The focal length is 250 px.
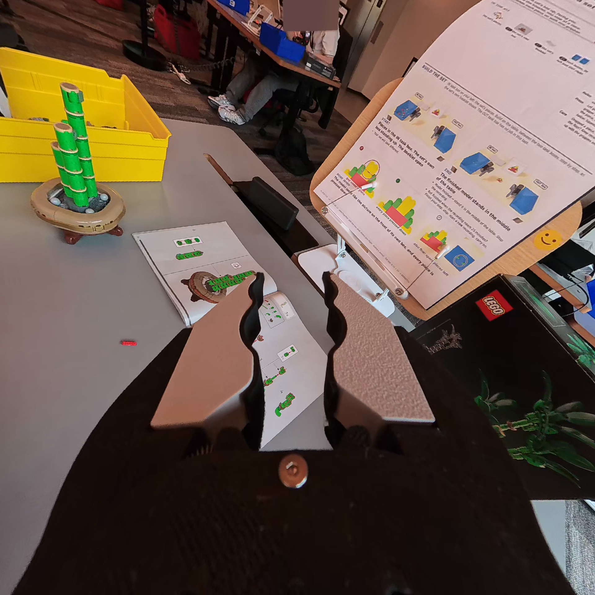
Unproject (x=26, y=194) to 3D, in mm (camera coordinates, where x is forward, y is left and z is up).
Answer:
(381, 414, 158)

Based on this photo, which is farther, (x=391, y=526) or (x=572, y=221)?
(x=572, y=221)

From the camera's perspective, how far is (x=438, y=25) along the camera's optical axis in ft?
16.28

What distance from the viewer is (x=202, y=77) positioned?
9.421ft

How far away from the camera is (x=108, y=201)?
0.38 metres

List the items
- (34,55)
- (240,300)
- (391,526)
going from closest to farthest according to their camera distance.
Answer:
(391,526) → (240,300) → (34,55)

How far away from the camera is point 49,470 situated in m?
0.23

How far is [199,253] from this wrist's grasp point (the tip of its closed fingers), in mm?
353

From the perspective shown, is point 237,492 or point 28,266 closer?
point 237,492

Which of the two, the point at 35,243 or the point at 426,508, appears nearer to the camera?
the point at 426,508

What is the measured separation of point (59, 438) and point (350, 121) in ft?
19.18

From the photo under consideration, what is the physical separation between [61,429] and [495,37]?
694mm

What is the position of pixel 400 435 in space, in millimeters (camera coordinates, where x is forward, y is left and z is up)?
(60, -25, -33)

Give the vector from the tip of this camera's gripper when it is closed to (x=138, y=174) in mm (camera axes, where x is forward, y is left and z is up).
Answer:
(326, 305, 223)

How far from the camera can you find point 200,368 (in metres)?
0.08

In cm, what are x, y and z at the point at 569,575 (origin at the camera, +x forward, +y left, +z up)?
(115.4, -125.8, -128.8)

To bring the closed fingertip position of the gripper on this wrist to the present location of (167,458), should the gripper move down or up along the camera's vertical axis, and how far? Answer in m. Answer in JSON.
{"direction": "down", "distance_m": 0.049}

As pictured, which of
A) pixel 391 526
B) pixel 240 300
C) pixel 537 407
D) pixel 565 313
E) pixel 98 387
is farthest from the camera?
pixel 565 313

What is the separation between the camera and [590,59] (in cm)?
29.9

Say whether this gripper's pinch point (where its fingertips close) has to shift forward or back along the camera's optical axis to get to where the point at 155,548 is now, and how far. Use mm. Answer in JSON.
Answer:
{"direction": "back", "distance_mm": 112}

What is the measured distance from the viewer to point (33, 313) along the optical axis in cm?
29.6

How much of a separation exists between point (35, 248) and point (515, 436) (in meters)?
0.61

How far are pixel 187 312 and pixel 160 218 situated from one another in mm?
213

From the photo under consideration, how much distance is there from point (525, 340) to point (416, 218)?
0.22 meters

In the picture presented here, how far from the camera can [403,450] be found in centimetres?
5.7

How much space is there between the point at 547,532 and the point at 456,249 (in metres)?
0.49

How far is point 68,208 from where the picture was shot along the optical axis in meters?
0.34
